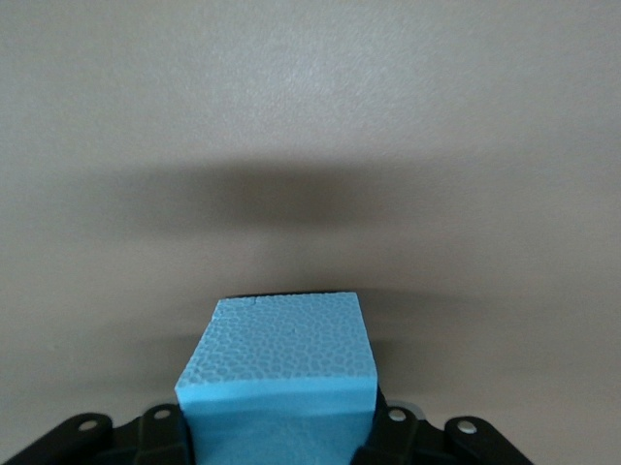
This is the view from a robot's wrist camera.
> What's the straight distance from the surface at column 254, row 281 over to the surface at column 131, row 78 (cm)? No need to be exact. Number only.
9
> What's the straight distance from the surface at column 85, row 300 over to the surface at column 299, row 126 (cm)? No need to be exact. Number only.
12
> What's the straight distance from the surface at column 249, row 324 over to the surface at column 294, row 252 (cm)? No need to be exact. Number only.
3
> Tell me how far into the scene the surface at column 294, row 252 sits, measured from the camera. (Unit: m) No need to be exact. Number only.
0.16
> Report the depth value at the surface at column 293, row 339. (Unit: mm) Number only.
135
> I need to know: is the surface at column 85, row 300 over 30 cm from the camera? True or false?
False.
